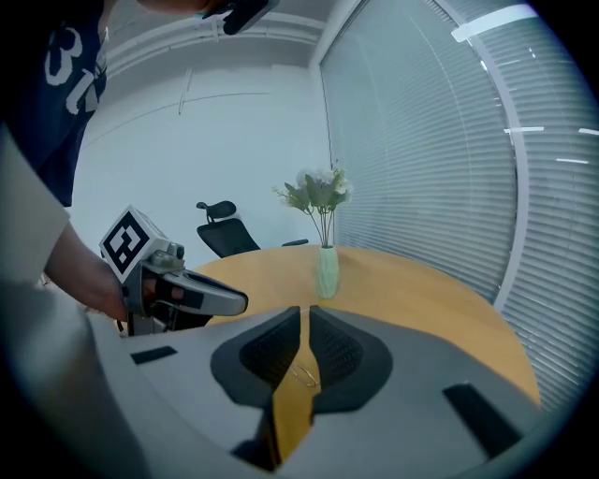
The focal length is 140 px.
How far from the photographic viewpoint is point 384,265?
18.48 inches

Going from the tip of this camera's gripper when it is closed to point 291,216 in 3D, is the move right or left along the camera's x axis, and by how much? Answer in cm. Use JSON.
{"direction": "left", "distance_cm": 8.8}

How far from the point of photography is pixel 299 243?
1323 millimetres

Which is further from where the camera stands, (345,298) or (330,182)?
(345,298)

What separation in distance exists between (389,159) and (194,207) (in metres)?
1.494

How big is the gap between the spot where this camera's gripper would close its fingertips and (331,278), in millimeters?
206

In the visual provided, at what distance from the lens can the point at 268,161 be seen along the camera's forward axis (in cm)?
117.1

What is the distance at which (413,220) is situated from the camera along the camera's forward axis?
50.9 centimetres

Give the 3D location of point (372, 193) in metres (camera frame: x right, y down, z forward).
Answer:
(0.393, -0.250, 0.726)

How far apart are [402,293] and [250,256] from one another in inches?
24.01

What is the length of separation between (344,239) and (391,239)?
44.8 centimetres

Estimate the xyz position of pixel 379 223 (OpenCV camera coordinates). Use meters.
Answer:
(0.420, -0.080, 0.708)

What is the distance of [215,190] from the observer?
1.115 m

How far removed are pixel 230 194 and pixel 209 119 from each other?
783mm

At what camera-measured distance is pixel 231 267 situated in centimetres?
52.9

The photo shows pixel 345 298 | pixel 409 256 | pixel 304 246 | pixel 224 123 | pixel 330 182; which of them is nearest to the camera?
pixel 330 182

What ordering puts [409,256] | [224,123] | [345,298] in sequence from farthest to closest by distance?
[224,123], [409,256], [345,298]

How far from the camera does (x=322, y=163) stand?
1184mm

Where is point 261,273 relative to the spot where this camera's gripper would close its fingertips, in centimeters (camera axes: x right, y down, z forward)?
(-13.0, 7.0, 36.3)

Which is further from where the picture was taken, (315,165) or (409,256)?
(315,165)

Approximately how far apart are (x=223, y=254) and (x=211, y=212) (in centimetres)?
36.2

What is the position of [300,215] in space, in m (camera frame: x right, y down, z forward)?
(-0.007, -0.212, 1.338)

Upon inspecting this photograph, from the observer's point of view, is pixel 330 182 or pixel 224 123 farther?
pixel 224 123

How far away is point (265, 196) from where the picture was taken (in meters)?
1.232

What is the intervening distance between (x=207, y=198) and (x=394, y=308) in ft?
4.721

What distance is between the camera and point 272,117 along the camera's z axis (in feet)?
3.572

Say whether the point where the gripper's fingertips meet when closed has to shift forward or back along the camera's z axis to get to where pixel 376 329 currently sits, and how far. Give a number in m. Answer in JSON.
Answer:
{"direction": "back", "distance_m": 0.042}
